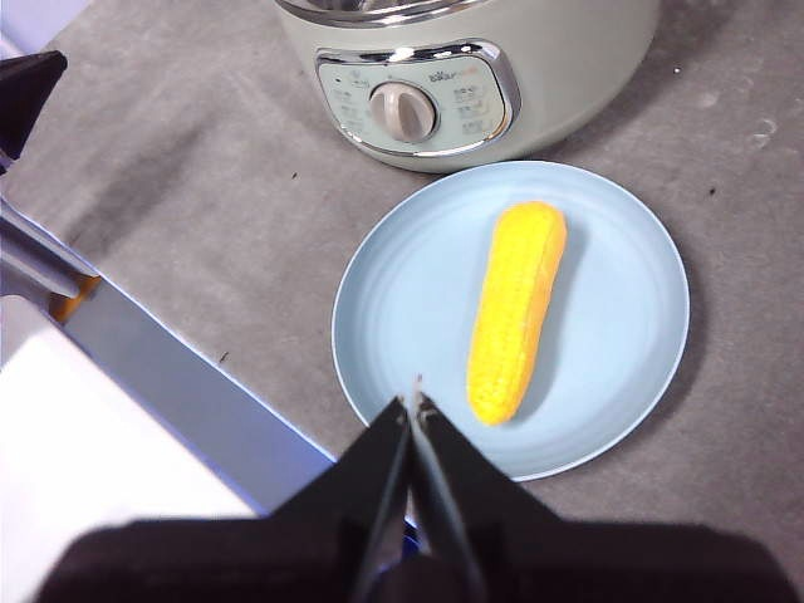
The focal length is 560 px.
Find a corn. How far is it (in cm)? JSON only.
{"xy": [529, 239], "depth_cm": 31.4}
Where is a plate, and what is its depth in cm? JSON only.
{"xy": [408, 294], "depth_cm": 36.3}
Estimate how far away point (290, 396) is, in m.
0.36
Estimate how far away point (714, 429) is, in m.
0.28
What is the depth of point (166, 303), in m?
0.43
